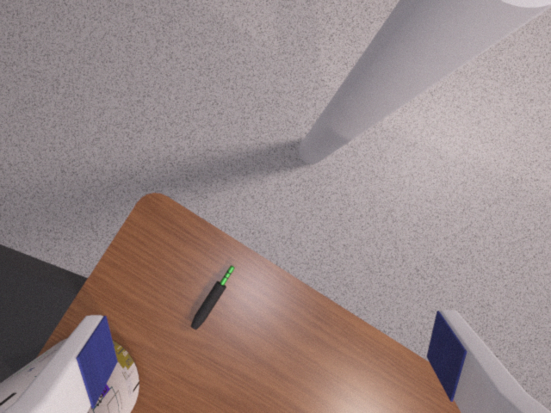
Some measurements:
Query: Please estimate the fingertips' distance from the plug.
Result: Around 119 mm
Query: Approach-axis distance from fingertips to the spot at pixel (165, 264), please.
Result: Around 109 mm
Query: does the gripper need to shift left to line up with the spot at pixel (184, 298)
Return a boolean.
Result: True
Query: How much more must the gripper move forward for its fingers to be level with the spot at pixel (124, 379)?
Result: Around 64 mm
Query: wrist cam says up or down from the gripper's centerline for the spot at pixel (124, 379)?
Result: Down
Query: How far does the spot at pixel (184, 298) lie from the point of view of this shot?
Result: Around 224 mm
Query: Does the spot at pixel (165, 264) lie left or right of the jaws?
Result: Left
